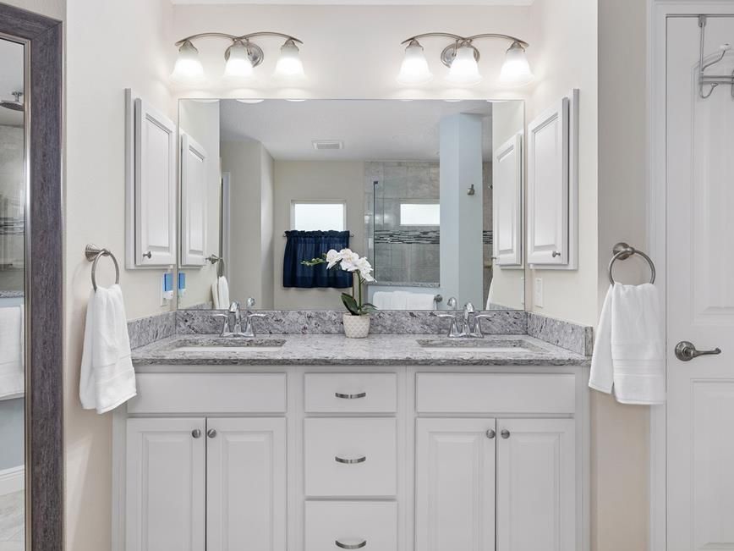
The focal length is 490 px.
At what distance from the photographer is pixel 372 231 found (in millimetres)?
2422

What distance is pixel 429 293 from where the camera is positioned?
2411 mm

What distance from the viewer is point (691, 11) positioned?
1.75 m

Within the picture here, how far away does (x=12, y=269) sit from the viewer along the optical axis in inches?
57.4

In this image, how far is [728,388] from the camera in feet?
5.75

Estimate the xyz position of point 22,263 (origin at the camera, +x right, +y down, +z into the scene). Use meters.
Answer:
(-1.05, -0.04, 1.47)

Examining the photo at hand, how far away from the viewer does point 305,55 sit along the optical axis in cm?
237

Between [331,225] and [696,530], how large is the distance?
186 cm

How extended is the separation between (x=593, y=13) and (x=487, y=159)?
784 millimetres

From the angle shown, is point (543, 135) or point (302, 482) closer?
point (302, 482)

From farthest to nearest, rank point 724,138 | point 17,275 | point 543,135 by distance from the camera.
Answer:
point 543,135
point 724,138
point 17,275

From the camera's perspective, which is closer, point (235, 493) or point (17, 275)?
point (17, 275)

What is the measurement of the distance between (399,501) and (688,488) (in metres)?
1.01

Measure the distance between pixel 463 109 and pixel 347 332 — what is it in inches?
47.7

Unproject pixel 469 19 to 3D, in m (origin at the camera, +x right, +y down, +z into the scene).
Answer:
(0.49, -1.23, 2.38)

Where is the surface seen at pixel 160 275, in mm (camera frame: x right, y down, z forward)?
(-929, 0, 2187)

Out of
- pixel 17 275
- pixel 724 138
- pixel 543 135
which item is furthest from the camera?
pixel 543 135

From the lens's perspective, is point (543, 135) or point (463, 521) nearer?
point (463, 521)

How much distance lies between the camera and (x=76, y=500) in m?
1.59

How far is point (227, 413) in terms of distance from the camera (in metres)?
1.78

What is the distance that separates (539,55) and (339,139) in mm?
997

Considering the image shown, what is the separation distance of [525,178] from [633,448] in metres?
1.22

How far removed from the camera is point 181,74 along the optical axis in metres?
2.24
